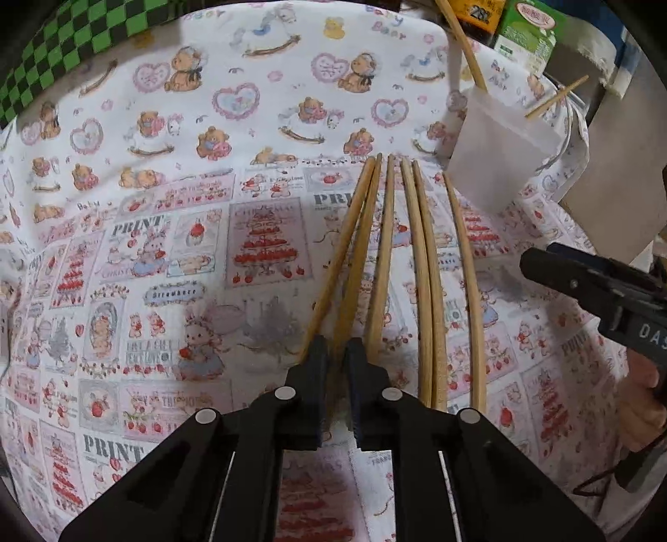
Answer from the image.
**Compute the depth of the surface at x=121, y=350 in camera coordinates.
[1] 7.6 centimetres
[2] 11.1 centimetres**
2

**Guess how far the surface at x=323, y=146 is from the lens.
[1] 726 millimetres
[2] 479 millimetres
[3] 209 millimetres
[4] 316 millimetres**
3

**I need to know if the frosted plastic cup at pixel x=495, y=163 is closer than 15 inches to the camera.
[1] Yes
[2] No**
1

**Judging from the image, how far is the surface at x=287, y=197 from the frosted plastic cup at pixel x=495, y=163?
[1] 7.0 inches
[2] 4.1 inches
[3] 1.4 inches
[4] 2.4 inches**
1

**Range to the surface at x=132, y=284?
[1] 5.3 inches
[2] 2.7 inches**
1

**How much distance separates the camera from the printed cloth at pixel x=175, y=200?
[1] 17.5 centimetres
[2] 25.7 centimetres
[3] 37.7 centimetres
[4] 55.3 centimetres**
1

